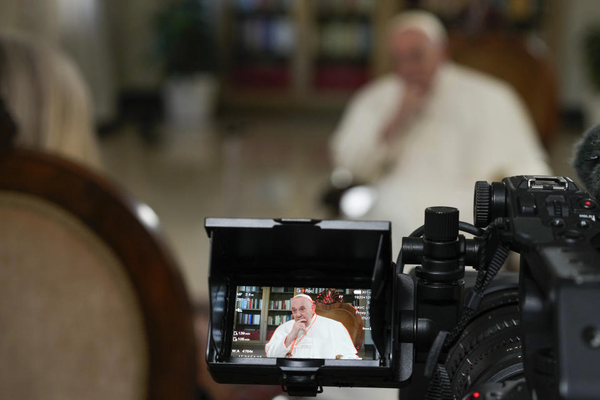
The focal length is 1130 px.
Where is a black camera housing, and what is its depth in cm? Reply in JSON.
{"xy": [299, 267], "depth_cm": 61.7}
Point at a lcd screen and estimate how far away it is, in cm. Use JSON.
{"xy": [302, 323], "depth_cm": 61.2}
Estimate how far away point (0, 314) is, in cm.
72.6
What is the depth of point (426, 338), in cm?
60.8
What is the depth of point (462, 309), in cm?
61.1
